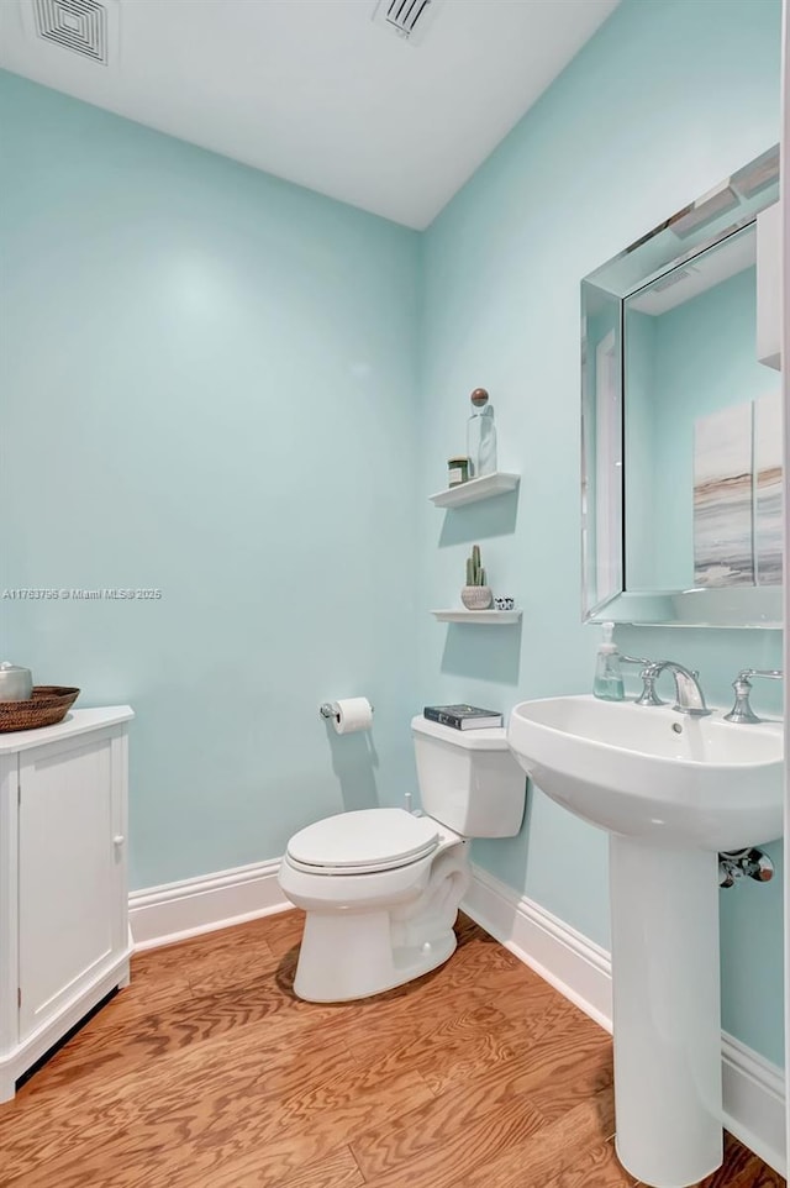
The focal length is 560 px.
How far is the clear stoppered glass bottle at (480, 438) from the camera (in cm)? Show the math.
Edges: (482, 388), (482, 477)
Real span ≈ 30.4 cm
Span in the image = 477 − 388 = 89 px
Distance from the camera = focal length × real span ÷ span in the image = 560 × 30.4 ÷ 89 = 191.3 cm
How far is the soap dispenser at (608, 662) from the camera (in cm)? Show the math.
Edges: (609, 623), (608, 701)
Real span ≈ 18.9 cm
Span in the image = √((609 − 608)² + (701 − 623)²) = 78 px
Distance from the camera = focal length × real span ÷ span in the image = 560 × 18.9 ÷ 78 = 135.7 cm
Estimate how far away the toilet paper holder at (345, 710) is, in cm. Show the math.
Edges: (319, 710), (373, 710)
Real span ≈ 19.6 cm
Span in the image = 373 − 319 = 54 px
Distance from the camera = focal length × real span ÷ span in the image = 560 × 19.6 ÷ 54 = 203.3 cm
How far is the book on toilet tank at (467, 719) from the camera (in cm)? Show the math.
Edges: (423, 717), (503, 717)
Real span ≈ 25.3 cm
Span in the image = 503 − 423 = 80 px
Distance from the camera = focal length × real span ÷ span in the image = 560 × 25.3 ÷ 80 = 177.1 cm
